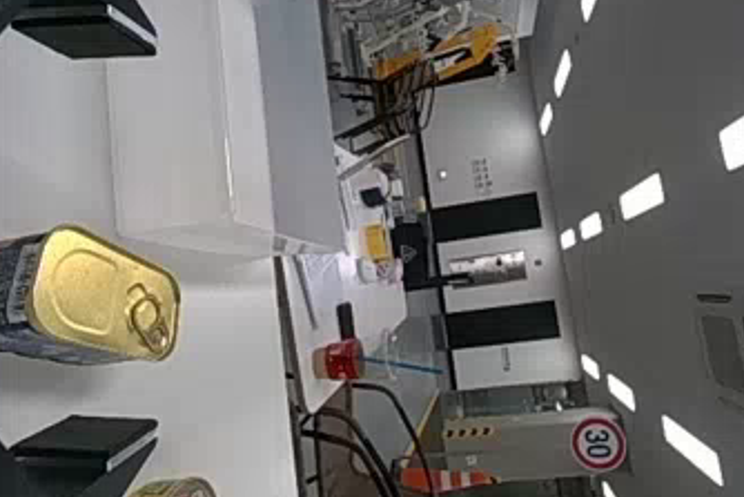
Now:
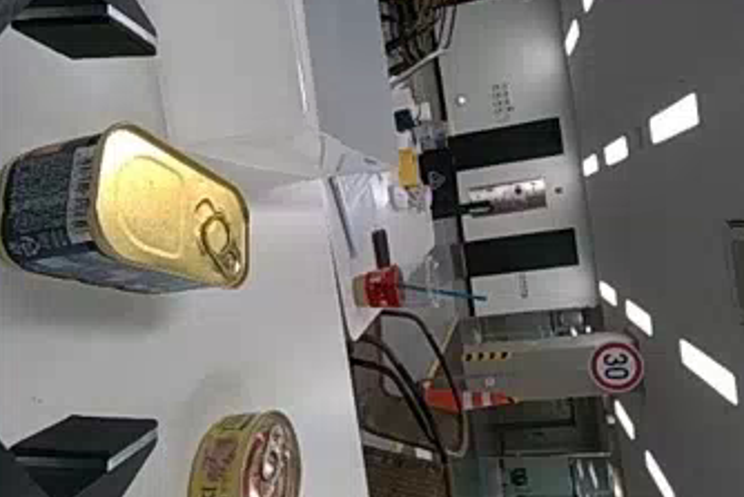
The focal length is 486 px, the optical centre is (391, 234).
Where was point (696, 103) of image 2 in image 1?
[660, 183]
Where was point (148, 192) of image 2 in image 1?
[82, 280]
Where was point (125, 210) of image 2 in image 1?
[60, 295]
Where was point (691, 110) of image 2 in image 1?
[656, 189]
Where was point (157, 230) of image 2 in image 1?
[88, 311]
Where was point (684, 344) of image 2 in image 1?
[667, 420]
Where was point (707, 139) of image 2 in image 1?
[673, 217]
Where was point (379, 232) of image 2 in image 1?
[344, 305]
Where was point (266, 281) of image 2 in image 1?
[205, 354]
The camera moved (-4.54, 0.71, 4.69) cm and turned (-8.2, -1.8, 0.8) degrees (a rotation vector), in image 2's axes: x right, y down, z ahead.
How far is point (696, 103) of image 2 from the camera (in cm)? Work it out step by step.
Same point in image 1: (660, 183)
Lens distortion: small
With the camera's turn undone = (660, 183) rotated by (8.2, 1.8, -0.8) degrees = (687, 105)
Disparity in x = 687 - 696 = -9 px, too small to triangulate
Depth ≈ 393.4 cm
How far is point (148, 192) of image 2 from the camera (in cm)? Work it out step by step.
Same point in image 1: (82, 280)
Lens distortion: small
With the camera's turn undone = (82, 280) rotated by (8.2, 1.8, -0.8) degrees = (104, 214)
Disparity in x = 104 - 148 = -44 px
Pixels from centre = 104 - 391 = -287 px
Depth = (focal length * move right - pixels from centre * move ahead) / disparity = (486 * (-4.54) - (-287) * 4.69) / (-44) = (-2206.44 - (-1346.03)) / (-44) = -860.41 / (-44) = 19.6 cm
